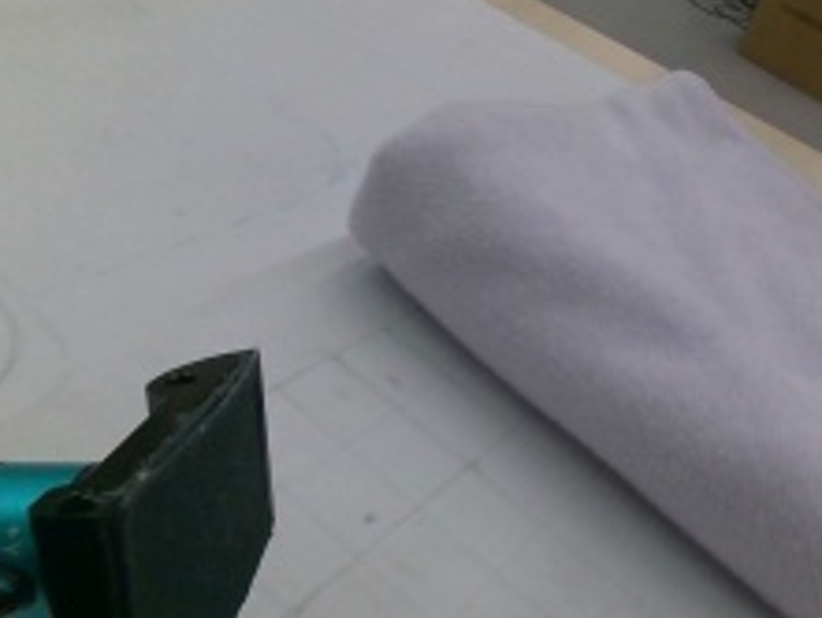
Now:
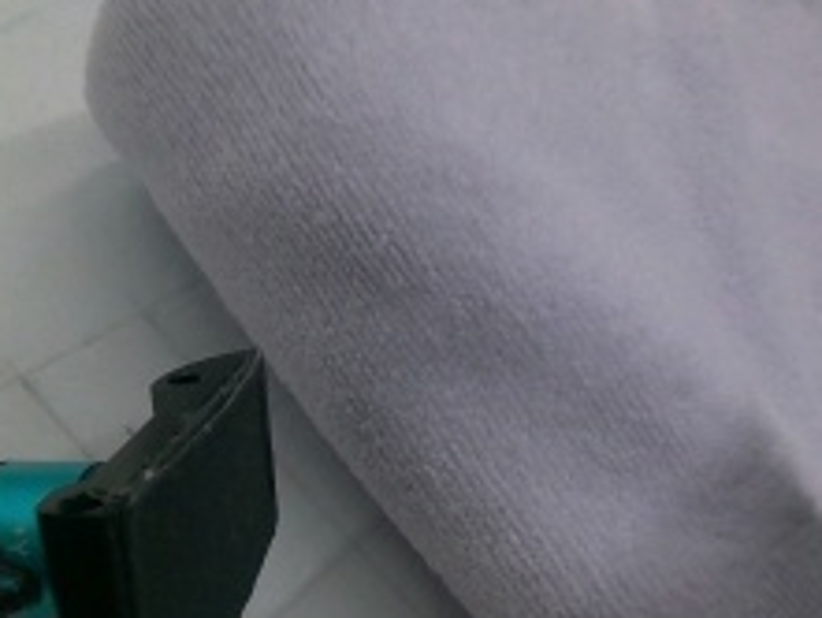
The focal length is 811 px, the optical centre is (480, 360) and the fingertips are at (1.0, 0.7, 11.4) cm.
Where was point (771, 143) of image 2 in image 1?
[720, 211]
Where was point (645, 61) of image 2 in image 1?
[635, 173]
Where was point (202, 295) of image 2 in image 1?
[412, 318]
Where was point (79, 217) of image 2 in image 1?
[345, 285]
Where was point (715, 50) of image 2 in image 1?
[676, 165]
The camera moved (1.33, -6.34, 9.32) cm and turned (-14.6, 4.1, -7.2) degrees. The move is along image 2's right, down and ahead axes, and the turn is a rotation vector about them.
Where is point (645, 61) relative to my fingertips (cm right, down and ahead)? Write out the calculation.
Same point in image 1: (635, 173)
Lens distortion: small
Corrected for the turn = (635, 173) rotated by (14.6, -4.1, 7.2) degrees = (625, -39)
Shift in y = -39 - 61 = -100 px
Pixels from centre = -39 - 360 = -399 px
Depth = (focal length * move down - pixels from centre * move ahead) / shift = (811 * (-6.34) - (-399) * 9.32) / (-100) = (-5141.74 - (-3718.68)) / (-100) = -1423.06 / (-100) = 14.2 cm
Right of the camera = (x - centre x) * depth / focal length = (645 - 480) * 14.2 / 811 = 2.9 cm
Down from the camera = (y - centre y) * depth / focal length = (61 - 360) * 14.2 / 811 = -5.2 cm
Offset = (right, down, depth) - fingertips = (2.9, -5.2, 14.2) - (1.0, 0.7, 11.4) = (1.9, -5.9, 2.8) cm
Between the fingers? no
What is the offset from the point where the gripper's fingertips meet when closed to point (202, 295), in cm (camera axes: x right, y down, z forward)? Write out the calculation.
Same point in image 1: (412, 318)
Lens distortion: small
Corrected for the turn = (412, 318) rotated by (14.6, -4.1, 7.2) degrees = (368, 90)
Shift in y = 90 - 295 = -205 px
Pixels from centre = 90 - 360 = -270 px
Depth = (focal length * move down - pixels from centre * move ahead) / shift = (811 * (-6.34) - (-270) * 9.32) / (-205) = (-5141.74 - (-2516.4)) / (-205) = -2625.34 / (-205) = 12.8 cm
Right of the camera = (x - centre x) * depth / focal length = (202 - 480) * 12.8 / 811 = -4.4 cm
Down from the camera = (y - centre y) * depth / focal length = (295 - 360) * 12.8 / 811 = -1.0 cm
Offset = (right, down, depth) - fingertips = (-4.4, -1.0, 12.8) - (1.0, 0.7, 11.4) = (-5.4, -1.7, 1.4) cm
Between the fingers? no
